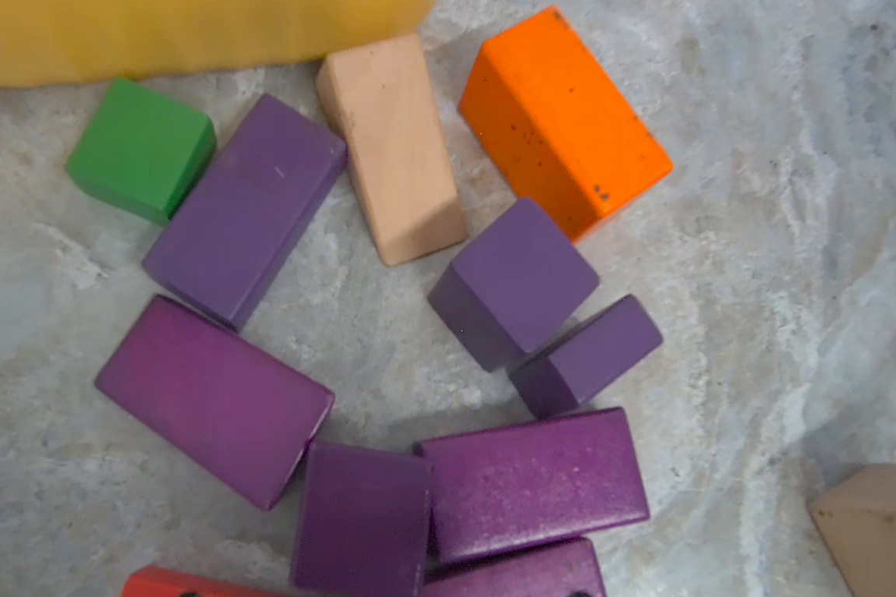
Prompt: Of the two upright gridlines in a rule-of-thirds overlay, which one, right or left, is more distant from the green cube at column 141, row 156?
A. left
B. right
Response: B

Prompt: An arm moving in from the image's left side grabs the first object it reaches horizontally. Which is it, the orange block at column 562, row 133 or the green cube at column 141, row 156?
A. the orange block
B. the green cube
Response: B

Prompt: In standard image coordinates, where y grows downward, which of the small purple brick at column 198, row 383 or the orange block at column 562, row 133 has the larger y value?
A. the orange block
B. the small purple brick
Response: B

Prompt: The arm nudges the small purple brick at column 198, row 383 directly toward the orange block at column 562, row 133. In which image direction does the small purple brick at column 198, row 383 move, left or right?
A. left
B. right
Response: B

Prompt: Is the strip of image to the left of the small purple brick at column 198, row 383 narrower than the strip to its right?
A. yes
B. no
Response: A

